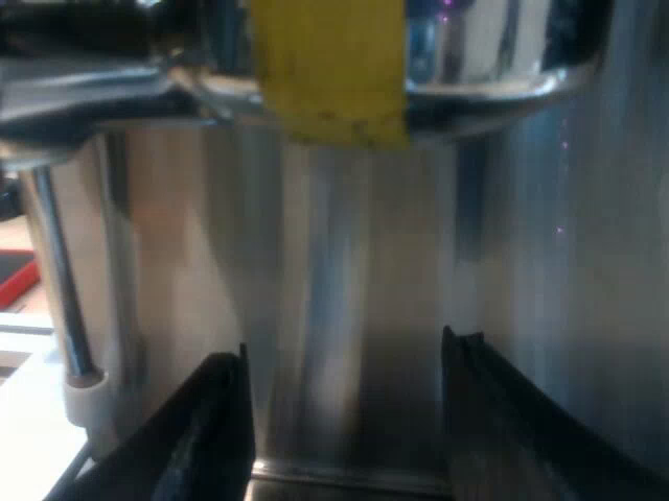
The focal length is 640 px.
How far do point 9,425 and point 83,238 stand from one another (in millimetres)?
98

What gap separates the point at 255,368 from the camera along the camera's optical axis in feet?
0.607

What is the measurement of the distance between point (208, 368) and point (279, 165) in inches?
2.48

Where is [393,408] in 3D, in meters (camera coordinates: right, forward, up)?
(0.014, 0.182, -0.042)

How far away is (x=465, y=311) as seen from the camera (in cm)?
16.3

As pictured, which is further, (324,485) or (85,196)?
(324,485)

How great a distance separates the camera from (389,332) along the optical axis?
0.171m

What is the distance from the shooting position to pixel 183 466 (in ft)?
0.275

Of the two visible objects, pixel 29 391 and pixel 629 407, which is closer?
pixel 629 407

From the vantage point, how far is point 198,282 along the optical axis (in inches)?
6.87

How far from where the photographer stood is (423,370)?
0.570 feet

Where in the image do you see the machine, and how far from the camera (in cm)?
(335, 270), 16.5 cm

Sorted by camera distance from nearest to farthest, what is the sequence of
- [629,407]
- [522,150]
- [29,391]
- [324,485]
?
[522,150]
[629,407]
[324,485]
[29,391]

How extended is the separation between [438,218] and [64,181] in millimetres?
92

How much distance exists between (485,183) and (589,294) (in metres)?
0.038

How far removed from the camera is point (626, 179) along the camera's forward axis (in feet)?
0.465

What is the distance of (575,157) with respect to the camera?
141 mm

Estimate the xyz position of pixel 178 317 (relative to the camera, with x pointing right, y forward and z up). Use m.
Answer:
(-0.047, 0.181, -0.016)
